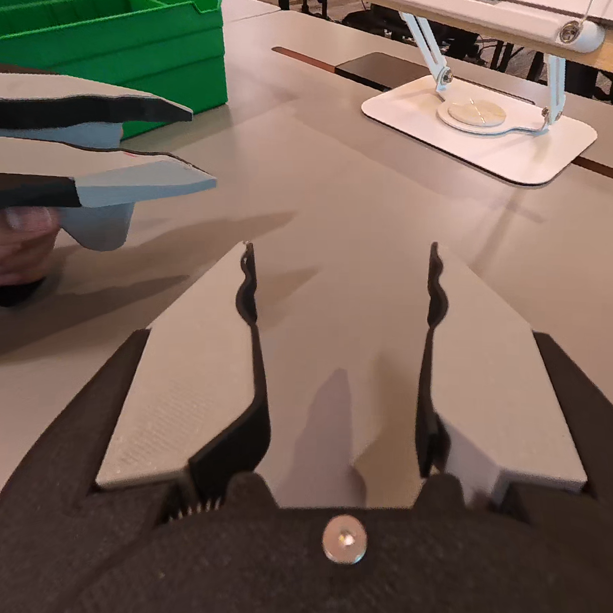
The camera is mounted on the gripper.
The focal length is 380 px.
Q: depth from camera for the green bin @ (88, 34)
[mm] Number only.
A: 308
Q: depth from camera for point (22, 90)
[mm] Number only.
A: 193
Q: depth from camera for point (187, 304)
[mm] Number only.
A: 102
